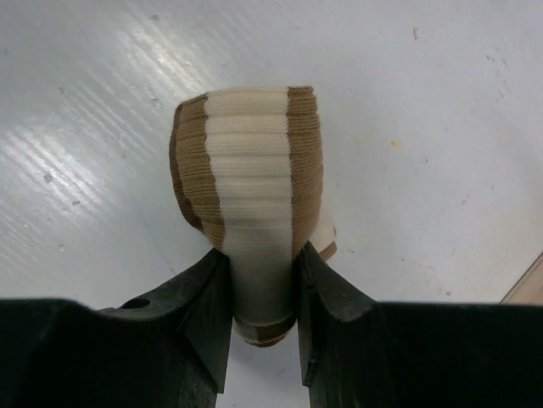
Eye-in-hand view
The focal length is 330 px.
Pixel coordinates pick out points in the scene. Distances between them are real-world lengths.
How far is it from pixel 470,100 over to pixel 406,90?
40 mm

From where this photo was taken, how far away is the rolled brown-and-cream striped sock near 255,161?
99 mm

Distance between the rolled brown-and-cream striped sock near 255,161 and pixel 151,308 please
49 mm

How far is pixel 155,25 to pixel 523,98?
198 mm

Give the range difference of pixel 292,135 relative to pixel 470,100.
-81 mm

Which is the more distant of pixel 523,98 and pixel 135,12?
pixel 523,98

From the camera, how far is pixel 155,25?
136 mm

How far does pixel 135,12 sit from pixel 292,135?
92 mm

